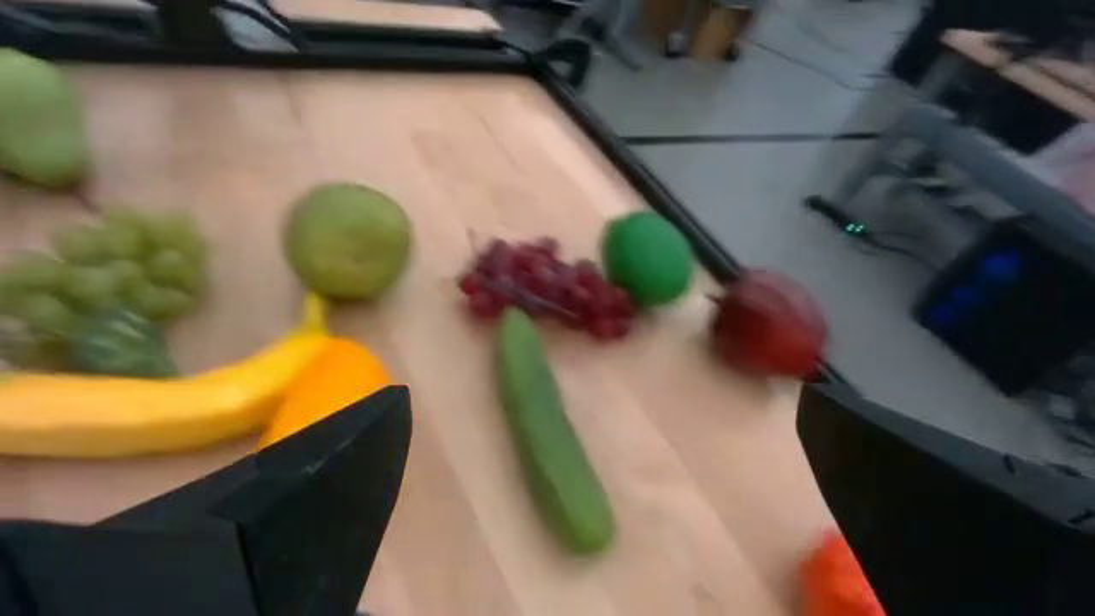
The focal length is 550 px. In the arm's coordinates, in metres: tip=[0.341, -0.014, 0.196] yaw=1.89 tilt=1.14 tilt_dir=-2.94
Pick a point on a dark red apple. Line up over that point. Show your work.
Dark red apple: at (770, 332)
Spot straight below the gripper: below the image
Offset right in the image ≈ 0.191 m
Offset up in the image ≈ 0.201 m
Image right, in the arm's axes = (cos(yaw), sin(yaw)) = (cos(1.89), sin(1.89)) = (-0.314, 0.949)
Image up, in the arm's axes = (-sin(yaw), cos(yaw)) = (-0.949, -0.314)
Move = offset right × image right + offset up × image up = 0.191 × (-0.314, 0.949) + 0.201 × (-0.949, -0.314) = (-0.251, 0.118) m
Target = tip + move = (0.341, -0.014) + (-0.251, 0.118) = (0.090, 0.104) m
Length of the move = √((-0.251)² + 0.118²) = 0.277 m
Lined up already (within 0.02 m)? 0.277 ≥ 0.02, so no
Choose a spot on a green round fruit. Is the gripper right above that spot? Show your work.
Green round fruit: at (647, 259)
Spot straight below the gripper: below the image
Offset right in the image ≈ 0.105 m
Offset up in the image ≈ 0.258 m
Image right, in the arm's axes = (cos(yaw), sin(yaw)) = (cos(1.89), sin(1.89)) = (-0.314, 0.949)
Image up, in the arm's axes = (-sin(yaw), cos(yaw)) = (-0.949, -0.314)
Move = offset right × image right + offset up × image up = 0.105 × (-0.314, 0.949) + 0.258 × (-0.949, -0.314) = (-0.278, 0.019) m
Target = tip + move = (0.341, -0.014) + (-0.278, 0.019) = (0.063, 0.005) m
Length of the move = √((-0.278)² + 0.019²) = 0.279 m
Lined up (within 0.02 m)? 0.279 ≥ 0.02, so no
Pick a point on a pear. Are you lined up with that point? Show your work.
Pear: at (43, 136)
Spot straight below the gripper: below the image
Offset right in the image ≈ -0.301 m
Offset up in the image ≈ 0.253 m
Image right, in the arm's axes = (cos(yaw), sin(yaw)) = (cos(1.89), sin(1.89)) = (-0.314, 0.949)
Image up, in the arm's axes = (-sin(yaw), cos(yaw)) = (-0.949, -0.314)
Move = offset right × image right + offset up × image up = -0.301 × (-0.314, 0.949) + 0.253 × (-0.949, -0.314) = (-0.146, -0.365) m
Target = tip + move = (0.341, -0.014) + (-0.146, -0.365) = (0.195, -0.379) m
Length of the move = √((-0.146)² + (-0.365)²) = 0.393 m
Lined up (within 0.02 m)? 0.393 ≥ 0.02, so no
